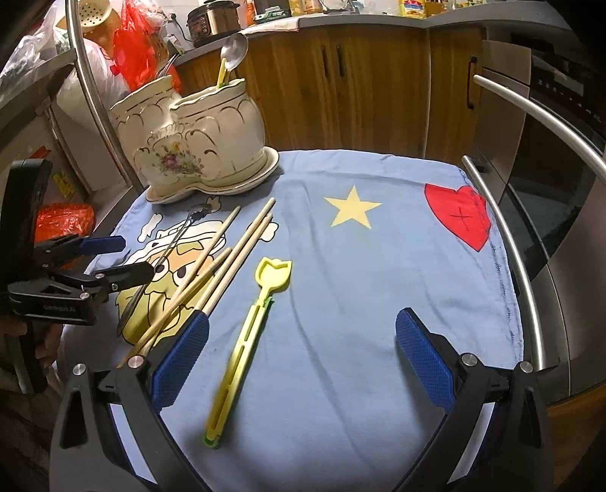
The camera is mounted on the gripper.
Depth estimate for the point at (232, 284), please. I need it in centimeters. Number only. 17.0
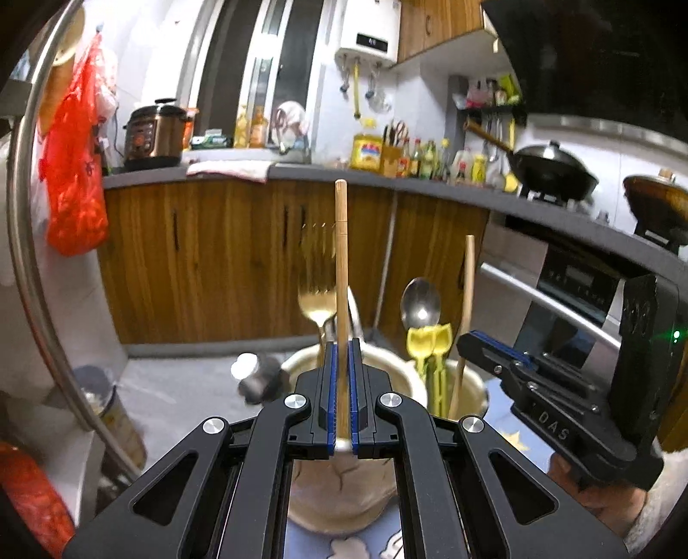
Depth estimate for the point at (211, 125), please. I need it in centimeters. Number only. 118.0
